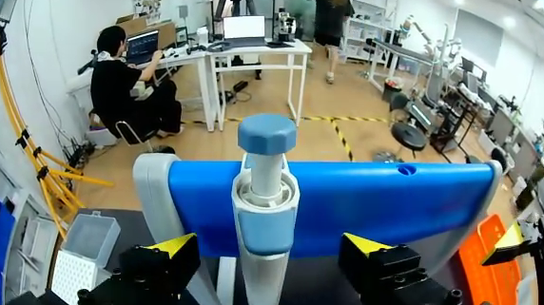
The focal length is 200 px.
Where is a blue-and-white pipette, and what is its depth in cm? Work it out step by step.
Pixel: (266, 211)
Opposite edges: (235, 219), (295, 219)
Size in pixels = 295 - 235 = 60 px
True size ≈ 2.1 cm
Distance from the camera = focal length · true size / size in pixels = 200 · 2.1 / 60 = 7.0 cm
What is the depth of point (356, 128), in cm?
190.8
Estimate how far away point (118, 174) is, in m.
1.440
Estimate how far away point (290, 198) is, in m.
0.071
